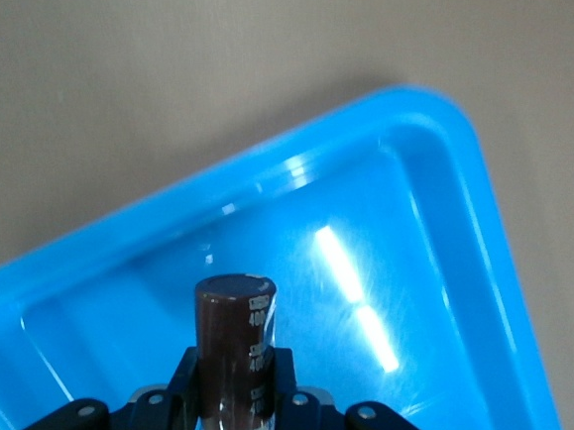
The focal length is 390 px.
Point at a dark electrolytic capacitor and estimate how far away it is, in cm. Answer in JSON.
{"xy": [235, 303], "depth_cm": 12.4}
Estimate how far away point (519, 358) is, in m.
0.193
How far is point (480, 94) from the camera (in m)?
0.191
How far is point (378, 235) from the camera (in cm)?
20.2
